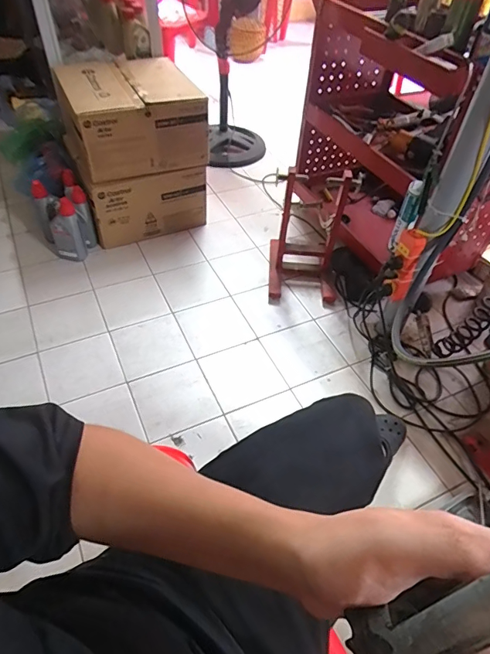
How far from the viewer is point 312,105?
5.353 feet

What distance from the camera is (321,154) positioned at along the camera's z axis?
1809 millimetres

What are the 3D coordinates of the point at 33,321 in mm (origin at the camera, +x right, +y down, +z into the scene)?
(-673, -16, 1377)

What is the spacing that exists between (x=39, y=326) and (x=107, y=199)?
1.609 feet

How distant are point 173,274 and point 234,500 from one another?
53.23 inches

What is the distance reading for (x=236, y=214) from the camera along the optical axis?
183.2cm

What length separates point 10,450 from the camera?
29.2 centimetres

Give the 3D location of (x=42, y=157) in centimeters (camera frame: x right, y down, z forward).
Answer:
(-74.6, -62.6, 159.4)

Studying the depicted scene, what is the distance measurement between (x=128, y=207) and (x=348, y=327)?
0.87 meters

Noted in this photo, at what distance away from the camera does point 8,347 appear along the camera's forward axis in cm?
129.1

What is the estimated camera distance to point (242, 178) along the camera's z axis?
6.869 ft

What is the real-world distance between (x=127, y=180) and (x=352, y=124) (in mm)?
808

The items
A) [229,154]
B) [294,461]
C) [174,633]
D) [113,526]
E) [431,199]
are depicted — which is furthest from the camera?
[229,154]

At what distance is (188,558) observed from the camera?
0.938ft

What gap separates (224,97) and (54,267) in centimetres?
131.7

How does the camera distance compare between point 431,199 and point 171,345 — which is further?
point 171,345

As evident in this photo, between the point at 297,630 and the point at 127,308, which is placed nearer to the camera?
the point at 297,630

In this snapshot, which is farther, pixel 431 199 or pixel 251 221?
pixel 251 221

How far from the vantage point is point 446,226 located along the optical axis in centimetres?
103.4

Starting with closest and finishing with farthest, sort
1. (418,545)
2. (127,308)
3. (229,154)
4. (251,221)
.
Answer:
(418,545) < (127,308) < (251,221) < (229,154)

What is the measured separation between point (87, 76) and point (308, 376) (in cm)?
123.9

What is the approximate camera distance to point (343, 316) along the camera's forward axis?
145.3cm

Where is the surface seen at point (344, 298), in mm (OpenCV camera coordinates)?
(351, -102, 1527)
